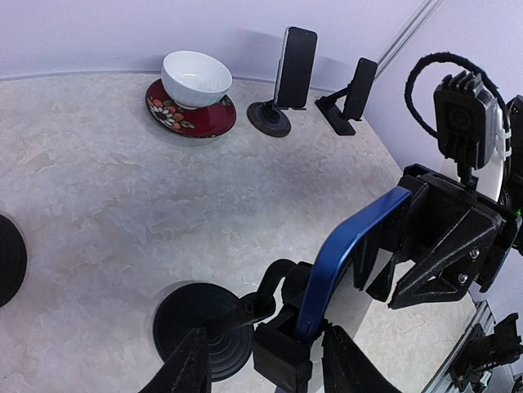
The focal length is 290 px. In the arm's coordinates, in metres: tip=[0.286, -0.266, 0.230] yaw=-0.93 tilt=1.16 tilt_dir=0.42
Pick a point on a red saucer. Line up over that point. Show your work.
Red saucer: at (209, 122)
Where the gripper would land: (265, 340)
Error right in the picture ≈ 0.006 m, after correcting for the viewing angle (in raw pixels, the point is left of the landing spot)
Error up in the picture ≈ 0.368 m
Picture right, in the arm's axes = (cos(yaw), sin(yaw)) = (cos(-0.93), sin(-0.93)) = (0.598, -0.802)
Picture up, in the arm's axes = (-sin(yaw), cos(yaw)) = (0.802, 0.598)
Move = error right · picture right + error up · picture up = 0.006 · (0.598, -0.802) + 0.368 · (0.802, 0.598) = (0.299, 0.215) m
Goal = tip + move = (0.286, -0.266) + (0.299, 0.215) = (0.585, -0.051) m
Length of the move = √(0.299² + 0.215²) = 0.368 m
Already lined up (within 0.02 m)? 0.368 ≥ 0.02, so no
